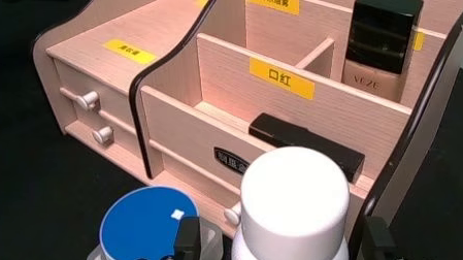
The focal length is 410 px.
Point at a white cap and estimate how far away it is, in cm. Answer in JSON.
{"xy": [294, 189], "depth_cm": 12.8}
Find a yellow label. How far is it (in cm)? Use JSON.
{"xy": [288, 80], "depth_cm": 26.2}
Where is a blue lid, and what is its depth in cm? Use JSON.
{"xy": [140, 223], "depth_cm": 22.3}
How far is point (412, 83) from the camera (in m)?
0.275
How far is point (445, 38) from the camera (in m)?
0.228
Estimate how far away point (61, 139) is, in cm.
35.2
